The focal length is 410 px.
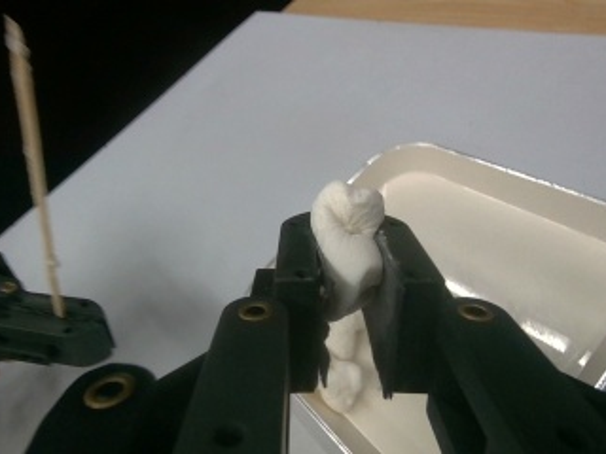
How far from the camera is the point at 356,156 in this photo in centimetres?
28.0

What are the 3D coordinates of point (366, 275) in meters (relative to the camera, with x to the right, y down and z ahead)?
(0.014, 0.011, 0.090)

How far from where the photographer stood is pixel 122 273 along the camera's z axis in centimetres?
30.7

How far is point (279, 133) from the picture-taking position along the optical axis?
33.3 centimetres

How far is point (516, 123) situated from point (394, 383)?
214mm

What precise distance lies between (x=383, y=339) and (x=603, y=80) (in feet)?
0.792

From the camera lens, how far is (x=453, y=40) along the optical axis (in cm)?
31.4

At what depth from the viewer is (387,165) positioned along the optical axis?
0.816 ft

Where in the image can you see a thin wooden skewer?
(33,171)

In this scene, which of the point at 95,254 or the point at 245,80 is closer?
the point at 95,254

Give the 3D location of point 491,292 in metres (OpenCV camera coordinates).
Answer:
(0.086, 0.030, 0.188)

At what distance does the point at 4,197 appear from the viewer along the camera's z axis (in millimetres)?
627

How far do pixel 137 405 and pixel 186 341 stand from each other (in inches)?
7.90

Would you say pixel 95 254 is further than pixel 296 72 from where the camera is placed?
No

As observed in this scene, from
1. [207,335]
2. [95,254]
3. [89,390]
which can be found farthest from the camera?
[95,254]

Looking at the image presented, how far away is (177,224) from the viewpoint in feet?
1.034

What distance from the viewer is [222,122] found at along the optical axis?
38.1 cm
